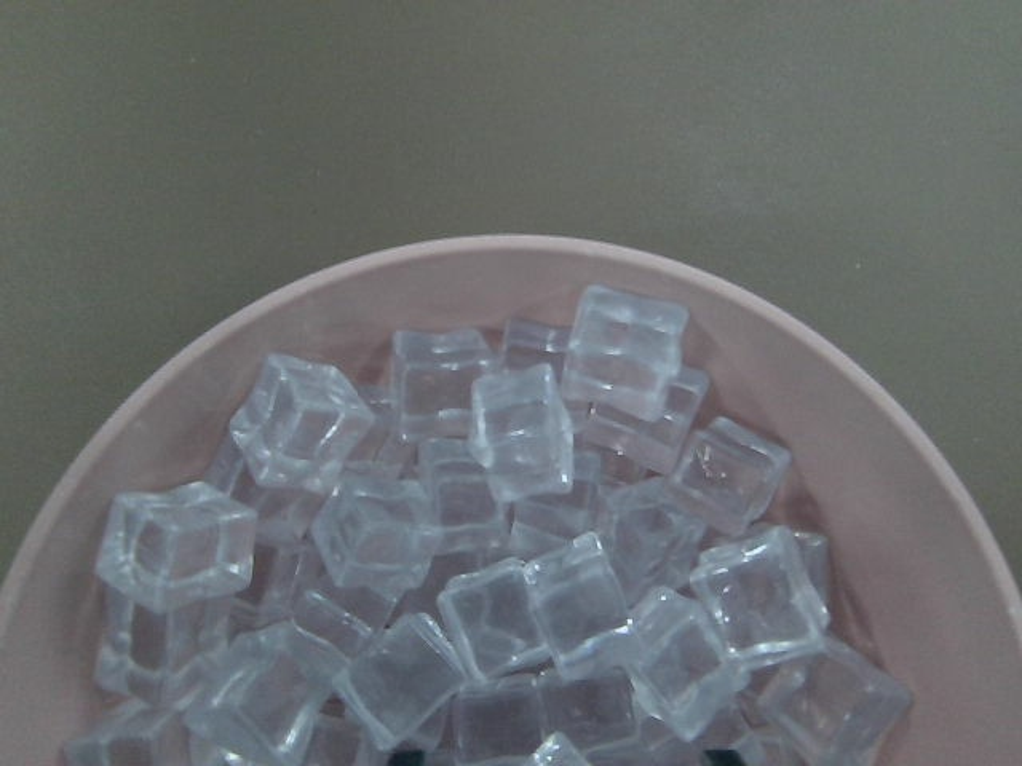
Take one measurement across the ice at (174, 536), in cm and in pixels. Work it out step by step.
Physical size ≈ 2.5 cm
Opposite edges: (167, 491), (185, 605)
Size in pixels = √((185 - 167)² + (605 - 491)²) = 115 px
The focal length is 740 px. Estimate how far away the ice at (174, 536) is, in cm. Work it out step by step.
Distance from the camera = focal length × physical size / size in pixels = 740 × 2.5 / 115 = 16.1 cm
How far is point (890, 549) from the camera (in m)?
0.17
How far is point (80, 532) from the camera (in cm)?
15.0
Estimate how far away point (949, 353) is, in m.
0.26
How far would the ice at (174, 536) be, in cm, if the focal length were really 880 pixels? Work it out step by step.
Distance from the camera = focal length × physical size / size in pixels = 880 × 2.5 / 115 = 19.1 cm
